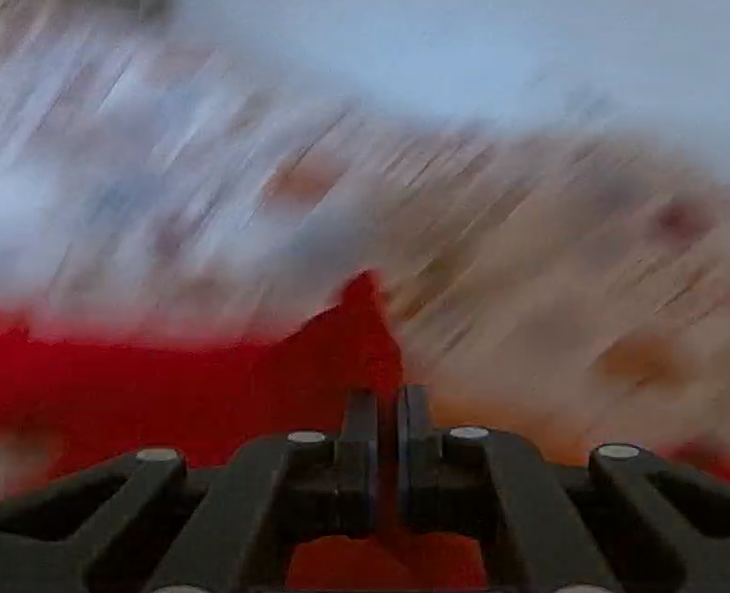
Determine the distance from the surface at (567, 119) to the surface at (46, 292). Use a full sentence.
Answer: From the surface at (567, 119) to the surface at (46, 292) it is 113.6 centimetres.
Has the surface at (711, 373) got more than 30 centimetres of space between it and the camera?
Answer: Yes.
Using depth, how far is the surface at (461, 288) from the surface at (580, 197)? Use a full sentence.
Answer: Going straight from the surface at (461, 288) to the surface at (580, 197) covers 12.9 centimetres.
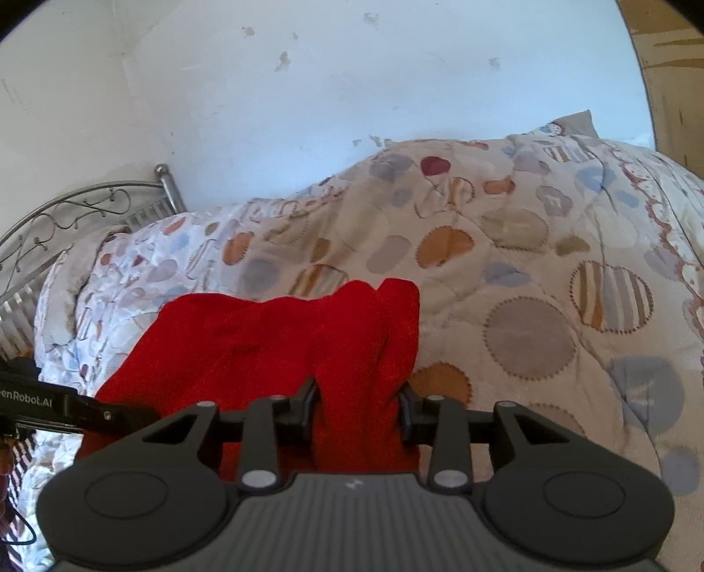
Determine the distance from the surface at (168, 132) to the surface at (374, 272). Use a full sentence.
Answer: From the surface at (168, 132) to the surface at (374, 272) it is 178.1 centimetres.
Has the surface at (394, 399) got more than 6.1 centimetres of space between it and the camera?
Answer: Yes.
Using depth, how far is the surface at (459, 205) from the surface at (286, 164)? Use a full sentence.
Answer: Going straight from the surface at (459, 205) to the surface at (286, 164) covers 121.2 centimetres.
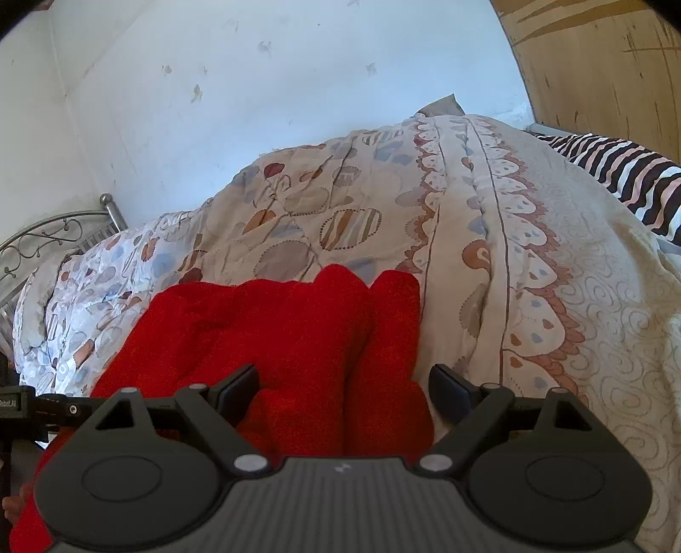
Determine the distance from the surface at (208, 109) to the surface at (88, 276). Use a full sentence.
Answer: From the surface at (208, 109) to the surface at (88, 276) it is 102.3 centimetres.
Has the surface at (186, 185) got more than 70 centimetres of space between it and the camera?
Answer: Yes.
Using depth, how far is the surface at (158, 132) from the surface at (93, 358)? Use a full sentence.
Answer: Going straight from the surface at (158, 132) to the surface at (93, 358) covers 145.7 centimetres.
